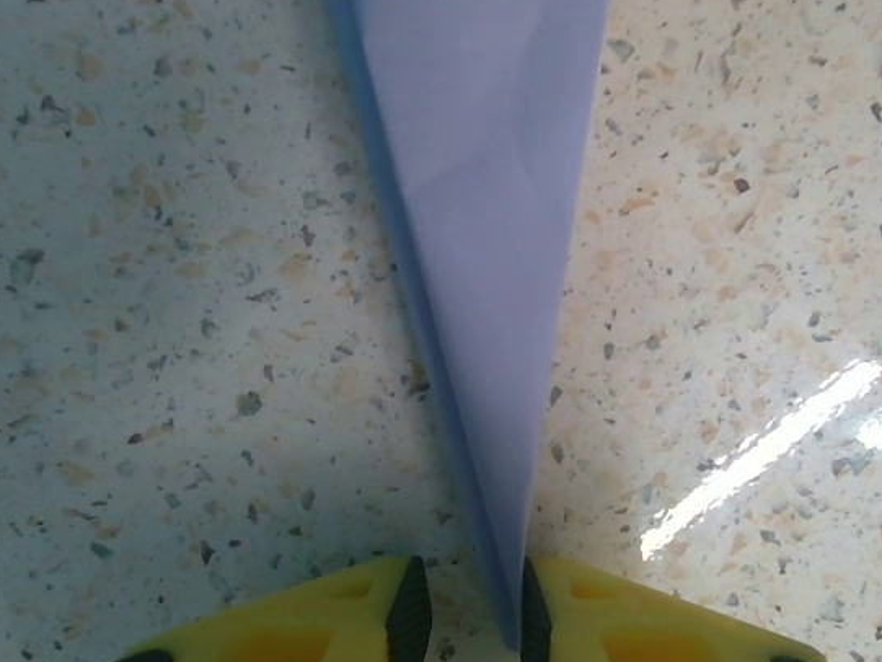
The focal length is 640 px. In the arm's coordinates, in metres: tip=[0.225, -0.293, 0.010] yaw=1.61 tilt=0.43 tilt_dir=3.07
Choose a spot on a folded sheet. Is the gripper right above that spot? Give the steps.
Folded sheet: at (485, 209)
Spot straight below the gripper: (468, 586)
Offset right in the picture ≈ 0.002 m
Offset up in the picture ≈ 0.055 m
Picture right, in the arm's axes = (cos(yaw), sin(yaw)) = (cos(1.61), sin(1.61)) = (-0.039, 0.999)
Picture up, in the arm's axes = (-sin(yaw), cos(yaw)) = (-0.999, -0.039)
Move = offset right * picture right + offset up * picture up = 0.002 * (-0.039, 0.999) + 0.055 * (-0.999, -0.039) = (-0.055, 0.000) m
Goal = tip + move = (0.225, -0.293) + (-0.055, 0.000) = (0.170, -0.293) m
Distance to move = sqrt((-0.055)^2 + 0.000^2) = 0.055 m
Lined up (within 0.02 m)? 0.055 >= 0.02, so no
